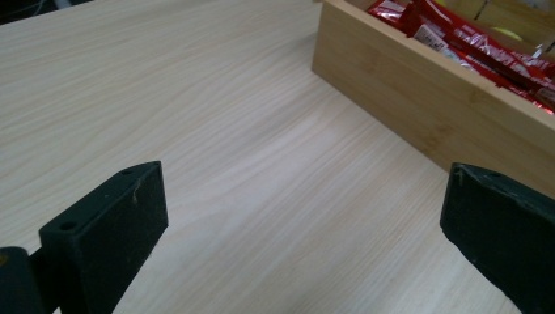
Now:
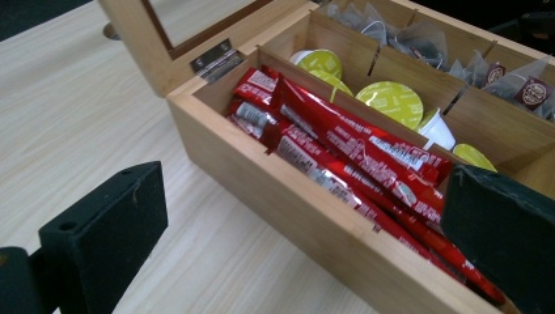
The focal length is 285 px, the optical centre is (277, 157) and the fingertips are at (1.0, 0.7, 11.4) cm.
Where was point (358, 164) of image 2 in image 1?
[480, 50]
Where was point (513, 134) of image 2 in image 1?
out of view
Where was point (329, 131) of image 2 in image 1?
[456, 29]
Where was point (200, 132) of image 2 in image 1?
[346, 28]
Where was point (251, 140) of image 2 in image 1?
[393, 28]
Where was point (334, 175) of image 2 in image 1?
[459, 57]
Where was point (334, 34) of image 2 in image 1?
out of view
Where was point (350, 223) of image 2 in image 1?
[476, 79]
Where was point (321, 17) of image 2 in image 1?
out of view
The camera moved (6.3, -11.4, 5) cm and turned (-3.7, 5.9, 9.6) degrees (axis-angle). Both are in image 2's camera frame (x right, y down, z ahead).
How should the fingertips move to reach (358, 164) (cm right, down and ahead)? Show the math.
Match in image 1: (480, 50)
Lens distortion: small
Corrected for the turn = (480, 50) rotated by (3.7, -5.9, -9.6) degrees = (423, 7)
Shift in y = 7 - 164 = -157 px
Pixels from centre = 7 - 157 = -150 px
Depth = (focal length * move down - pixels from centre * move ahead) / shift = (285 * (-11.4) - (-150) * 5) / (-157) = (-3249 - (-750)) / (-157) = -2499 / (-157) = 15.9 cm
Right of the camera = (x - centre x) * depth / focal length = (358 - 277) * 15.9 / 285 = 4.5 cm
Down from the camera = (y - centre y) * depth / focal length = (164 - 157) * 15.9 / 285 = 0.4 cm
Offset = (right, down, depth) - fingertips = (4.5, 0.4, 15.9) - (1.0, 0.7, 11.4) = (3.5, -0.3, 4.5) cm
Would closing now pinch that exact spot? no
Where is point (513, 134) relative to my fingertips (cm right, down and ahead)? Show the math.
Match in image 1: out of view, so can't triangulate
Depth by eye: about 20.3 cm
Right of the camera: about 17.0 cm
Down from the camera: about -1.7 cm
Offset = (right, down, depth) - fingertips = (17.0, -1.7, 20.3) - (1.0, 0.7, 11.4) = (16.0, -2.4, 8.9) cm
Would closing now pinch that exact spot? no
